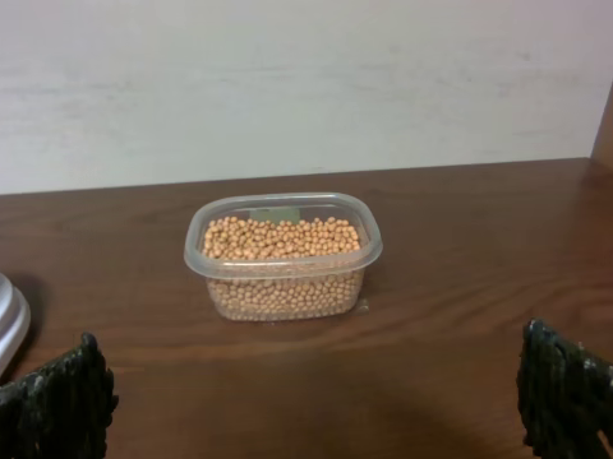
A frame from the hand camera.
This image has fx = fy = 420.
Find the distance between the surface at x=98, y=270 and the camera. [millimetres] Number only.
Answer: 426
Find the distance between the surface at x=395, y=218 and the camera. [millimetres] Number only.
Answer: 514
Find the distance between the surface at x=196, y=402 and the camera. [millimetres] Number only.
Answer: 290
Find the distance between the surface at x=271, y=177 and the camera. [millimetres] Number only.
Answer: 627
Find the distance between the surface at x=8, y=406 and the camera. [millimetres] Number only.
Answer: 71
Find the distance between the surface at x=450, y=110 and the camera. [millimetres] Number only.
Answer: 618
